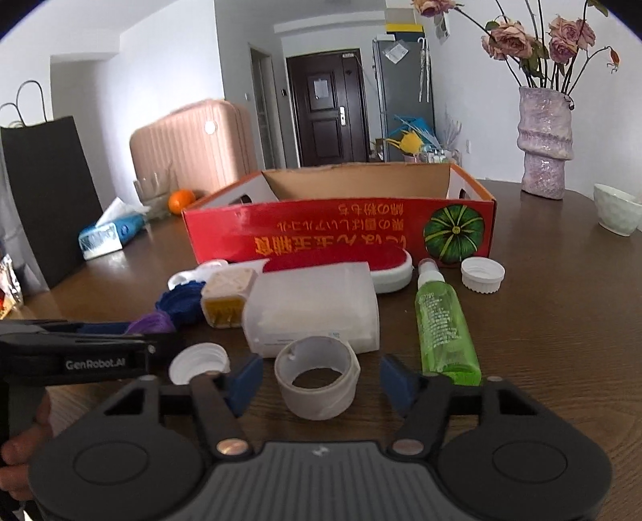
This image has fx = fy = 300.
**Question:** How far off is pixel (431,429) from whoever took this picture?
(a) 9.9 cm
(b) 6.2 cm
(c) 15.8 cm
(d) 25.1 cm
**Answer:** (b) 6.2 cm

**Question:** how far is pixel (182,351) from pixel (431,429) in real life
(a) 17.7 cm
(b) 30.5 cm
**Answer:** (a) 17.7 cm

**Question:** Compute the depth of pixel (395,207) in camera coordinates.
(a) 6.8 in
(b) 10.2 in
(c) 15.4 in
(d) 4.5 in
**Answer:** (b) 10.2 in

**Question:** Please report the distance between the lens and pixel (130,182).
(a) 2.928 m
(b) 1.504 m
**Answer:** (a) 2.928 m

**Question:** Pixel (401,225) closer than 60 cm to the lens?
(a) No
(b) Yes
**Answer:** (b) Yes

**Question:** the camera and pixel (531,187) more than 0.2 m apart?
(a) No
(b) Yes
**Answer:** (b) Yes

